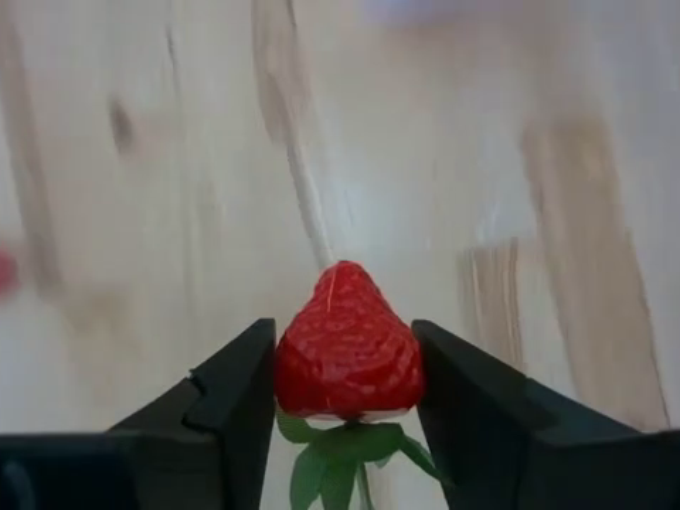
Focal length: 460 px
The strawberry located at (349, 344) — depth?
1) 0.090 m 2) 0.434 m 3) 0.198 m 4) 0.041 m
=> 1
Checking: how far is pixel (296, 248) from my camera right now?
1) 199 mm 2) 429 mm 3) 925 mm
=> 1
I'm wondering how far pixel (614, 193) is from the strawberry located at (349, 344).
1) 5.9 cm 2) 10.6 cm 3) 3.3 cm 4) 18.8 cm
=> 4
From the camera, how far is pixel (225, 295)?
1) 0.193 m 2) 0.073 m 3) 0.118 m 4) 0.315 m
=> 1
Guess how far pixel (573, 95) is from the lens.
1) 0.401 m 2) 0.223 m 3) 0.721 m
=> 2
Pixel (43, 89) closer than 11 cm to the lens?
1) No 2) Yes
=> 1
